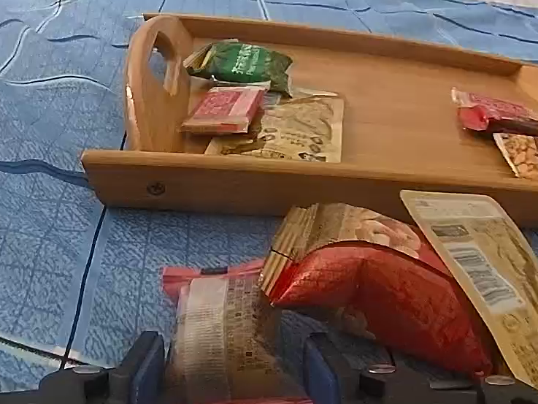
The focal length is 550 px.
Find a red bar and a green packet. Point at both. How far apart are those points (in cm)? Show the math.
Red bar: pixel (496, 115), depth ≈ 32.1 cm
Green packet: pixel (244, 64), depth ≈ 33.8 cm
Offset across the image ≈ 16.6 cm
Depth offset = 33.8 - 32.1 = 1.7 cm
Straight-line distance = sqrt(offset across the image^2 + depth offset^2) = sqrt(16.6^2 + 1.7^2) = 16.7 cm
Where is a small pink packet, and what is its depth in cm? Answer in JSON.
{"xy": [224, 109], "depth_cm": 28.2}
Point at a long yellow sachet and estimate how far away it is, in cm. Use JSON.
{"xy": [518, 309], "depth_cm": 16.1}
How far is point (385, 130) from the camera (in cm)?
31.3
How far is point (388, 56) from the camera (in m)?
0.44
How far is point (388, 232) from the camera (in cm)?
17.4
